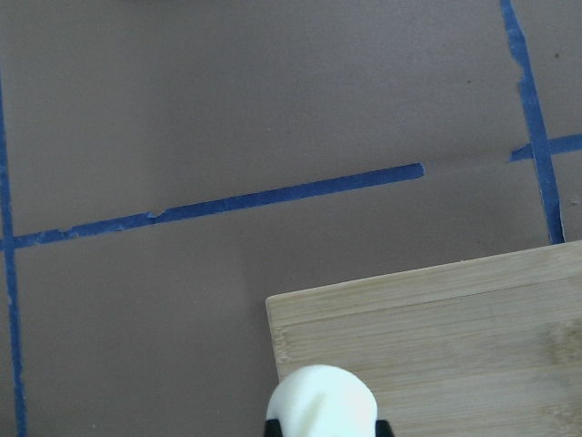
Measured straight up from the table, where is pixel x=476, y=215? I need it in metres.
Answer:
It's 0.000 m up.
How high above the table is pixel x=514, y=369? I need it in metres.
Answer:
It's 0.017 m up.
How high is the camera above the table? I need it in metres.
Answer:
It's 0.289 m up.
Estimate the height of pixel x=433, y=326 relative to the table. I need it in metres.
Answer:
Its height is 0.017 m.
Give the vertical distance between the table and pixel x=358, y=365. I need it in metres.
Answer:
Its height is 0.018 m.
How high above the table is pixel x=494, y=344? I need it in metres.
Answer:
It's 0.017 m up.
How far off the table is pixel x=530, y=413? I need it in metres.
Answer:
It's 0.017 m up.
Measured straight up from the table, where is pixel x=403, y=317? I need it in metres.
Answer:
It's 0.017 m up.
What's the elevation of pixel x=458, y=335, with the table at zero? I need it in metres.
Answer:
Its height is 0.017 m.
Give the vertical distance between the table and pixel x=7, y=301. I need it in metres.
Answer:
Its height is 0.000 m.
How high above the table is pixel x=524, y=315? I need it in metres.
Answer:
It's 0.017 m up.
